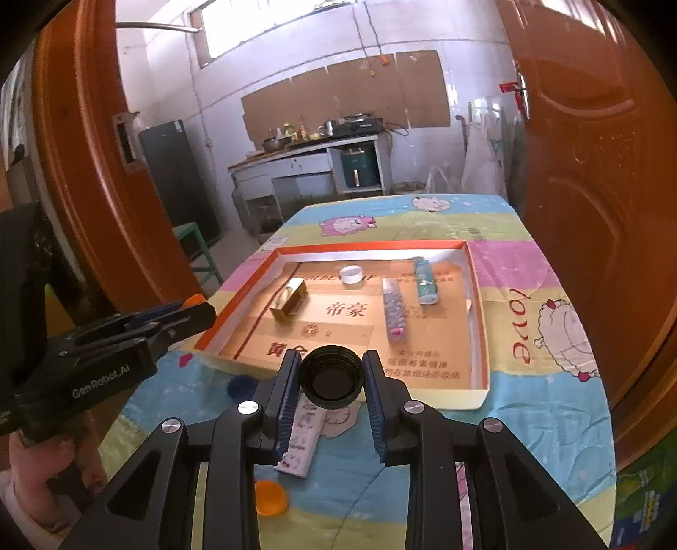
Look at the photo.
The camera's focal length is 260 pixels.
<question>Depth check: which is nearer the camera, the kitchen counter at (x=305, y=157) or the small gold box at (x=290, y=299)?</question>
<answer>the small gold box</answer>
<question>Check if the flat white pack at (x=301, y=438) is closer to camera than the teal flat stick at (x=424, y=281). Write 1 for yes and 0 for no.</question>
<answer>1</answer>
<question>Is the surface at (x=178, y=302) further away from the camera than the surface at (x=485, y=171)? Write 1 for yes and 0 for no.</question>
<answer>0</answer>
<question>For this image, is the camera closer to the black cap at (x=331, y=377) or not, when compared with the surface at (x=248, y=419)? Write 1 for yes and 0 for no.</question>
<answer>0</answer>
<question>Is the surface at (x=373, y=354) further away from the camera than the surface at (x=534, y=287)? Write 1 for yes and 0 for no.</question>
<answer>0</answer>
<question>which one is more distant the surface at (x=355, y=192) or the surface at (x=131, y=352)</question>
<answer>the surface at (x=355, y=192)</answer>
